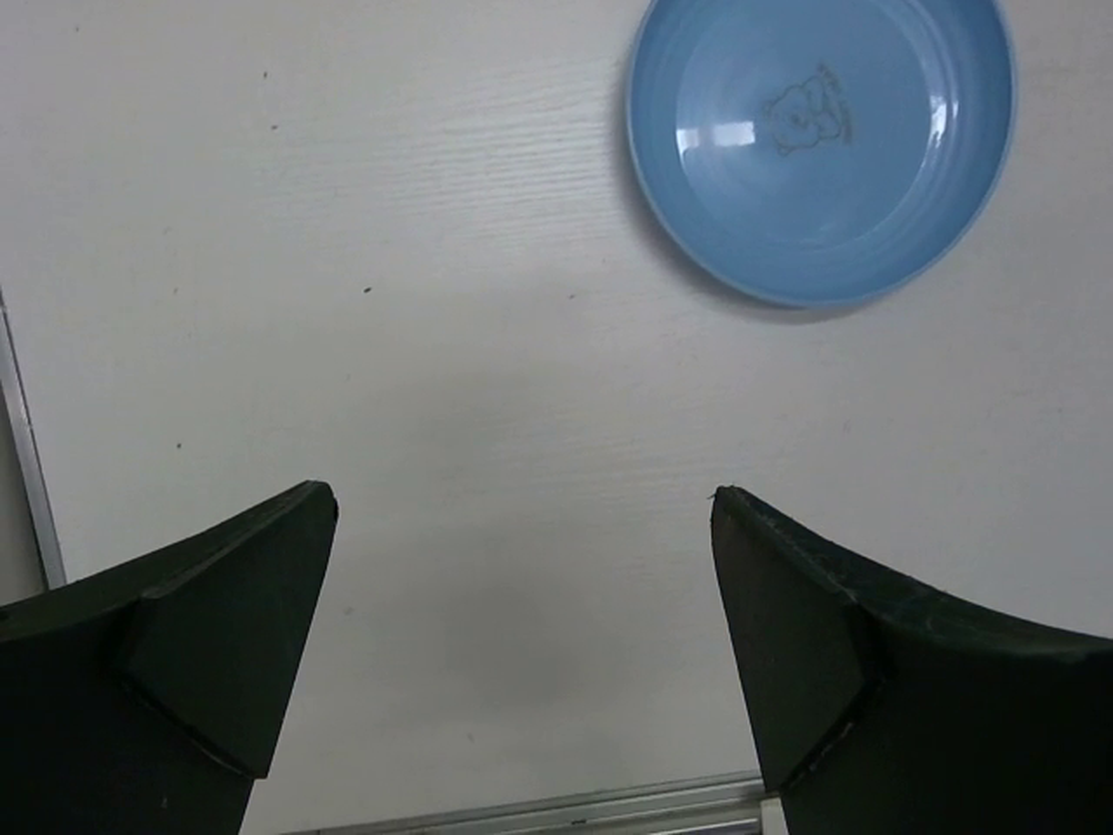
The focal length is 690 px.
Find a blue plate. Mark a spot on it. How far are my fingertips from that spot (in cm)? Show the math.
Where the fingertips would meet: at (518, 501), depth ≈ 14.9 cm
Blue plate: at (821, 140), depth ≈ 36.0 cm
Ahead = object depth − fingertip depth = 36.0 − 14.9 = 21.1 cm
Right of the fingertips ≈ 15.3 cm
Down from the fingertips ≈ -16.8 cm
Straight-line distance = √(ahead² + right² + down²) = √(21.1² + 15.3² + (-16.8)²) = 31.0 cm
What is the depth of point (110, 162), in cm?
35.4
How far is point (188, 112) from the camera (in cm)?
35.1
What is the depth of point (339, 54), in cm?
35.0
